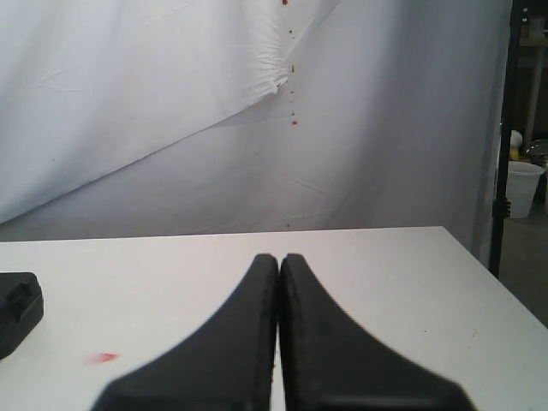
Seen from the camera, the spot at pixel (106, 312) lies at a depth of 50.5cm.
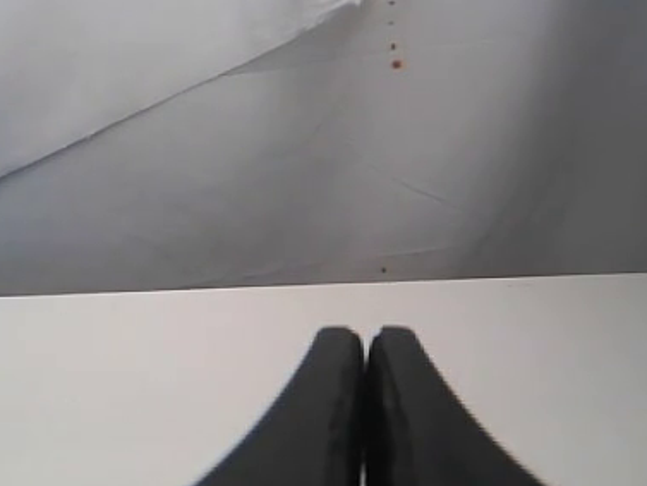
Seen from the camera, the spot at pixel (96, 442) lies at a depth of 52.1cm.
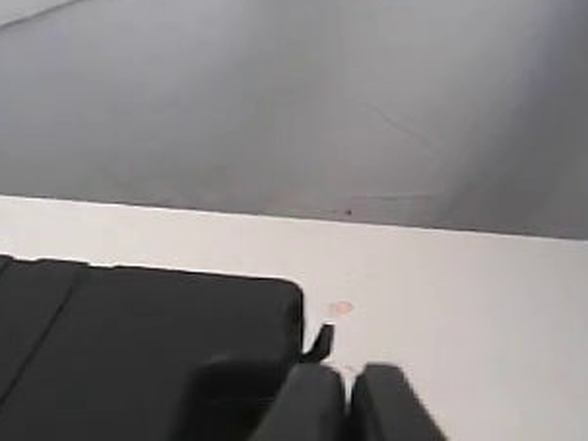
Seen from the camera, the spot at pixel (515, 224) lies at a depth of 101.9cm.
